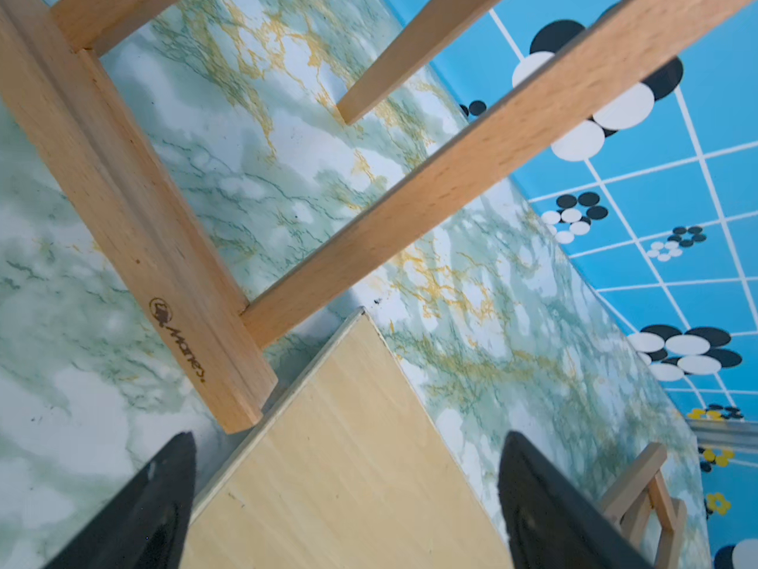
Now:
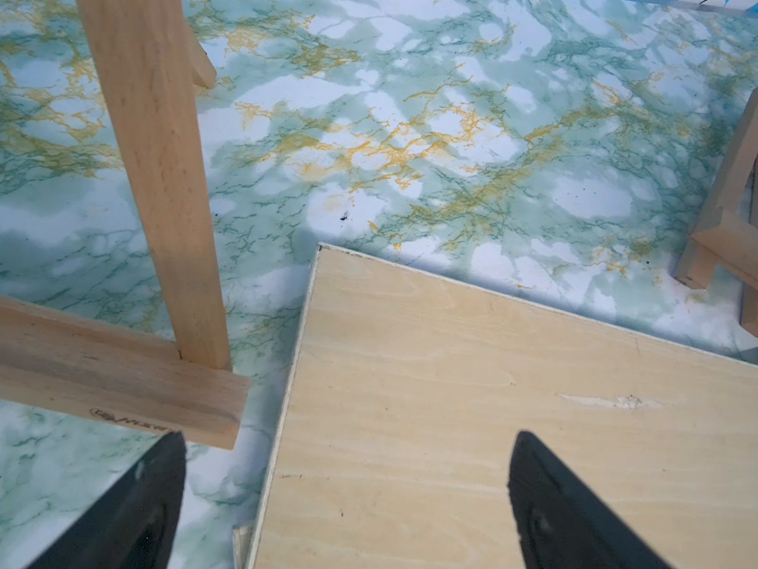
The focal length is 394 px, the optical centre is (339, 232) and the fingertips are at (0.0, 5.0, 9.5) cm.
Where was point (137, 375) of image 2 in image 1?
[205, 300]
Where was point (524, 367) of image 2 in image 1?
[444, 544]
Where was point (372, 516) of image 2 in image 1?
out of view
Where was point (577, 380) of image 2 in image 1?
out of view
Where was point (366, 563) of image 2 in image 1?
out of view
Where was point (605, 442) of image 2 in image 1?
out of view
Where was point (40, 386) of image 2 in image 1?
[142, 243]
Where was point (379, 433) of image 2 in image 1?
[321, 516]
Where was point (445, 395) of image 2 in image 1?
[383, 522]
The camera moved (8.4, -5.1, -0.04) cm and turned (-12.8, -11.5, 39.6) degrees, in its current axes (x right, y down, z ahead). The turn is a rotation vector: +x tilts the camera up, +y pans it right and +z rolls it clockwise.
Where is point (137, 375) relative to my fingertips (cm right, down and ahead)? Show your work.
In image 1: (205, 300)
Lens distortion: small
Without the rotation = (205, 300) rotated by (12.8, 11.5, -39.6) degrees = (326, 256)
Parallax in x = 326 - 137 = 189 px
Pixels from centre = 326 - 339 = -13 px
Depth = (focal length · move right - pixels from centre · move ahead) / parallax = (394 · 8.4 - (-13) · (-0.04)) / 189 = (3309.6 - 0.52) / 189 = 3309.08 / 189 = 17.5 cm
Right of the camera ≈ -9.0 cm
Down from the camera ≈ 6.0 cm
Offset = (right, down, depth) - fingertips = (-9.0, 6.0, 17.5) - (0.0, 5.0, 9.5) = (-9.0, 1.0, 8.0) cm
Between the fingers? no
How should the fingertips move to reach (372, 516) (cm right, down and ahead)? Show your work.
In image 1: out of view, so can't triangulate
Estimated depth ≈ 21.7 cm
Right of the camera ≈ 1.8 cm
Down from the camera ≈ 14.7 cm
Offset = (right, down, depth) - fingertips = (1.8, 14.7, 21.7) - (0.0, 5.0, 9.5) = (1.8, 9.7, 12.2) cm
Between the fingers? no
